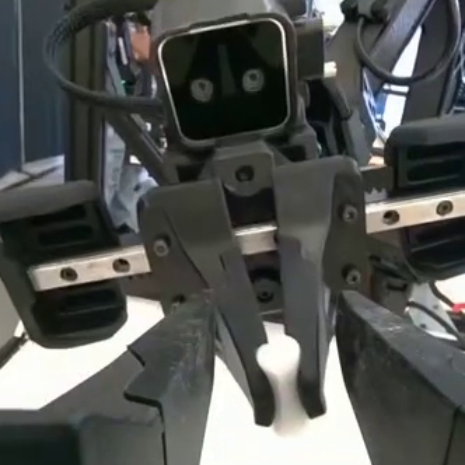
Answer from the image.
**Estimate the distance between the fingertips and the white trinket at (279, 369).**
1.3 centimetres

